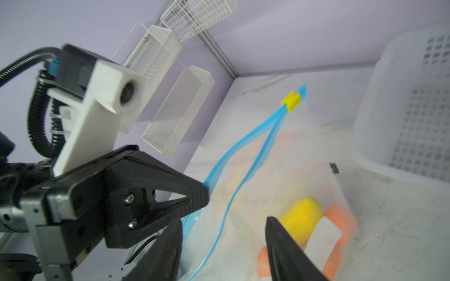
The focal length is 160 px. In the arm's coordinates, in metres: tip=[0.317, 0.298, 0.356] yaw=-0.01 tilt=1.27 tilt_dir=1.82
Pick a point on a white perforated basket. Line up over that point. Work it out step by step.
White perforated basket: at (401, 122)
Where the gripper would land: (332, 261)
Gap right in the image ≈ 0.212 m
Gap up in the image ≈ 0.199 m
Image right, in the arm's axes = (cos(yaw), sin(yaw)) = (cos(-0.01), sin(-0.01)) = (1.000, -0.010)
Image up, in the arm's axes = (-sin(yaw), cos(yaw)) = (0.010, 1.000)
Move = gap right × image right + gap up × image up = 0.212 × (1.000, -0.010) + 0.199 × (0.010, 1.000) = (0.214, 0.197) m
New position = tip + move = (0.317, 0.298) + (0.214, 0.197) = (0.531, 0.495) m
Length of the move = √(0.214² + 0.197²) = 0.291 m
Lined up before the move (within 0.02 m)? 0.291 ≥ 0.02, so no
